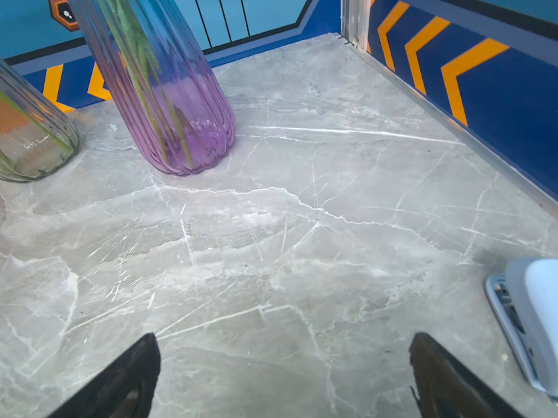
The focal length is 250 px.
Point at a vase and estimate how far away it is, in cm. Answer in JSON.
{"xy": [168, 96], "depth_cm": 23.7}
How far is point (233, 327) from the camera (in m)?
0.177
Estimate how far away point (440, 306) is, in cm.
16.5
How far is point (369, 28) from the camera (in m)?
0.464
